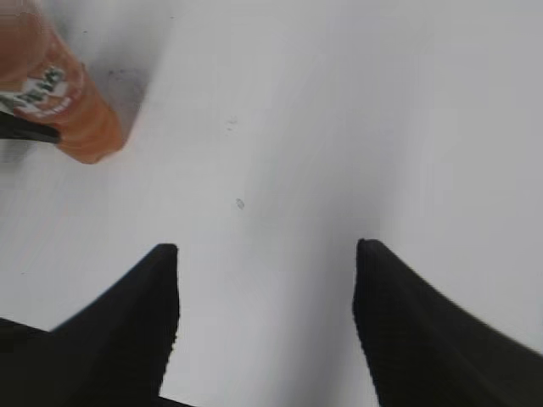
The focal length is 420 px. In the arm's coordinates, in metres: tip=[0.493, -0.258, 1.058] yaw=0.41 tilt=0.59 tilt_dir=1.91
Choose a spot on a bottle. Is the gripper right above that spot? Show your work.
Bottle: at (59, 98)
Spot straight below the gripper: (249, 261)
Error right in the picture ≈ -0.135 m
Error up in the picture ≈ 0.115 m
Picture right, in the arm's axes = (cos(yaw), sin(yaw)) = (cos(0.41), sin(0.41)) = (0.917, 0.399)
Picture up, in the arm's axes = (-sin(yaw), cos(yaw)) = (-0.399, 0.917)
Move = error right * picture right + error up * picture up = -0.135 * (0.917, 0.399) + 0.115 * (-0.399, 0.917) = (-0.170, 0.052) m
Goal = tip + move = (0.493, -0.258) + (-0.170, 0.052) = (0.323, -0.206) m
Distance to move = sqrt((-0.170)^2 + 0.052^2) = 0.178 m
Lined up (within 0.02 m)? 0.178 >= 0.02, so no
